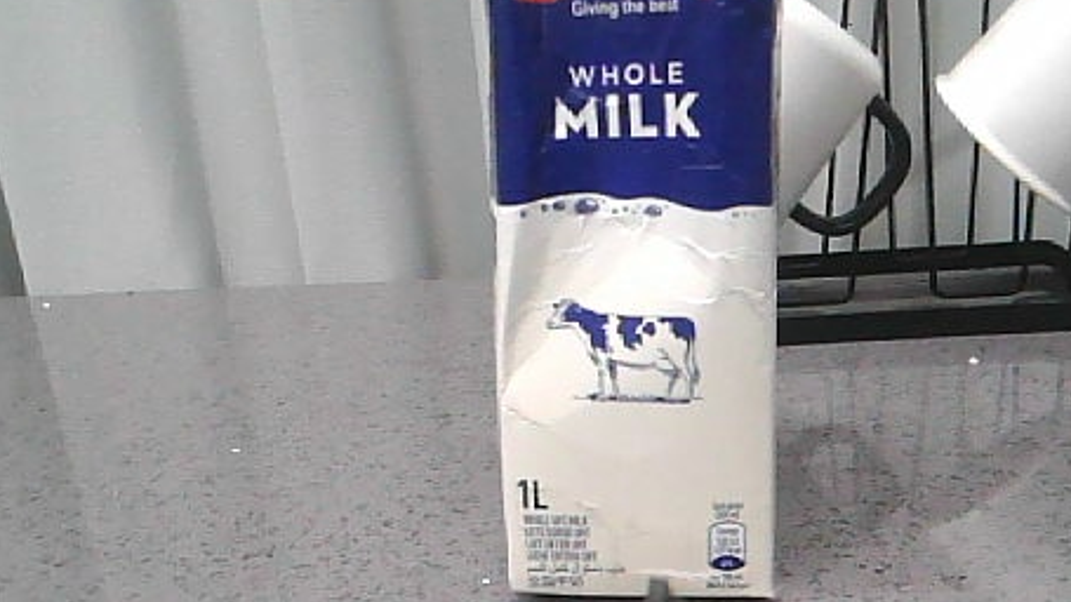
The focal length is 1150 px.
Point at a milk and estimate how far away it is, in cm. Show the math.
Position in the image: (634, 34)
Edge pixels: (497, 262), (775, 262)
Size in pixels = 775 − 497 = 278 px
Actual size ≈ 6.9 cm
Distance = focal length × actual size ÷ size in pixels = 1150 × 6.9 ÷ 278 = 28.5 cm
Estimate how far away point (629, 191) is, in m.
0.28
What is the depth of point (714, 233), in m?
0.28
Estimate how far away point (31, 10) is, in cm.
65.8
